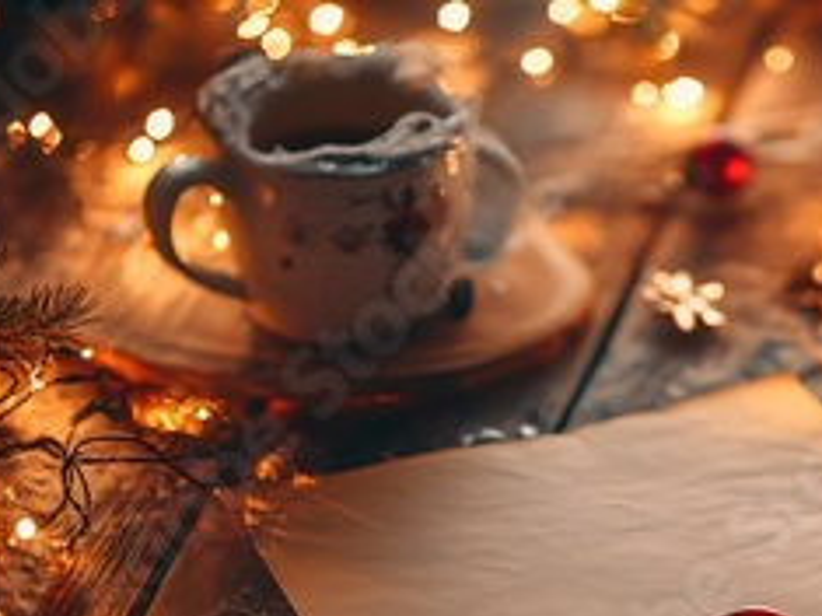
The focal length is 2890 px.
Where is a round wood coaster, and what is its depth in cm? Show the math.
Pixel: (348, 369)
Opposite edges: (96, 348), (585, 320)
Apparent size = √((585 - 96)² + (348 - 320)²) = 490 px
Physical size ≈ 14.3 cm
Distance = focal length · physical size / apparent size = 2890 · 14.3 / 490 = 84.3 cm
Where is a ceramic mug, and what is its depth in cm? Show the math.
Pixel: (341, 194)
Opposite edges: (159, 173), (512, 211)
Apparent size = √((512 - 159)² + (211 - 173)²) = 355 px
Physical size ≈ 10.1 cm
Distance = focal length · physical size / apparent size = 2890 · 10.1 / 355 = 82.2 cm
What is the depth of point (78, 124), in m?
0.911
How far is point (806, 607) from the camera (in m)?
0.758
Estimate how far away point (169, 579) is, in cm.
76.4
